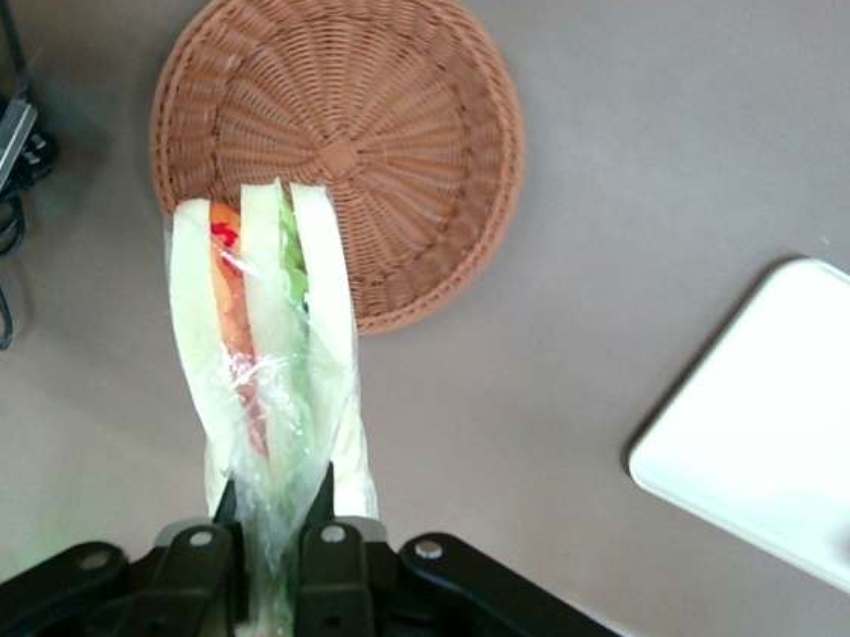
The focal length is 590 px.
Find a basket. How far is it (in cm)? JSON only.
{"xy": [334, 70], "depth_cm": 48.4}
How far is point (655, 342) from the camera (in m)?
0.55
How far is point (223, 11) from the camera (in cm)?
43.8
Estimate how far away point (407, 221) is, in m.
0.52
